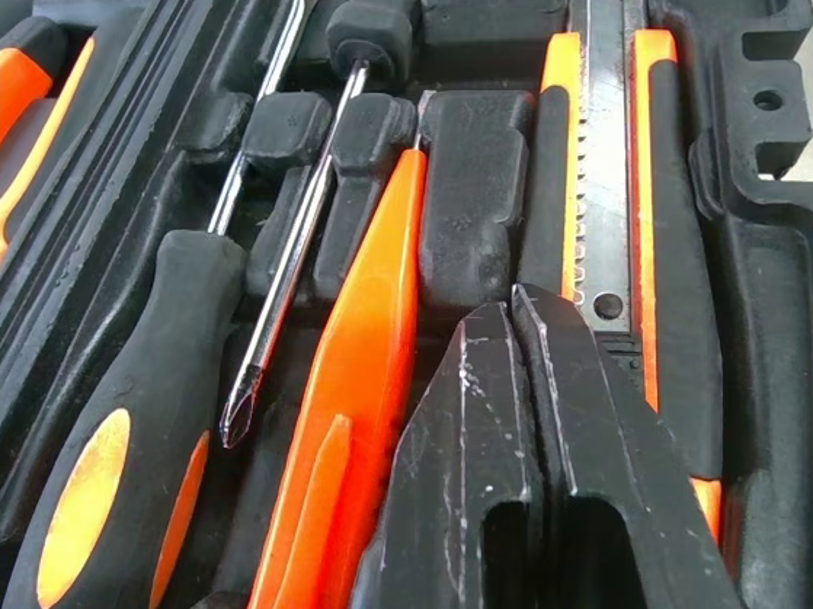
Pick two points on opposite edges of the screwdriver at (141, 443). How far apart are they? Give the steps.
Physical size ≈ 2.2 cm
Opposite edges: (78, 419), (202, 468)
Apparent size = sqrt((202 - 78)^2 + (468 - 419)^2) = 133 px
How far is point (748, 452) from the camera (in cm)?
8.1
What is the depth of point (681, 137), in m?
0.11
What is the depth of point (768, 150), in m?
0.10
